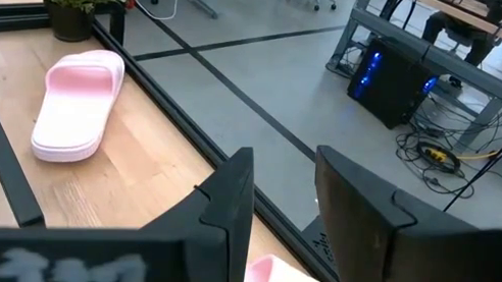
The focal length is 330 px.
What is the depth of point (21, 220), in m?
0.168
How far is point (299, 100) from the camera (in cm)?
231.5
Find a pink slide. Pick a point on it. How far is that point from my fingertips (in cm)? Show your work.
Where the fingertips would meet: pixel (282, 159), depth ≈ 10.9 cm
Pink slide: pixel (85, 75), depth ≈ 48.1 cm
Ahead = object depth - fingertip depth = 48.1 - 10.9 = 37.2 cm
Right of the fingertips ≈ -25.3 cm
Down from the fingertips ≈ -5.9 cm
Total distance = √(ahead² + right² + down²) = √(37.2² + (-25.3)² + (-5.9)²) = 45.4 cm
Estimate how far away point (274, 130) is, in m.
1.959
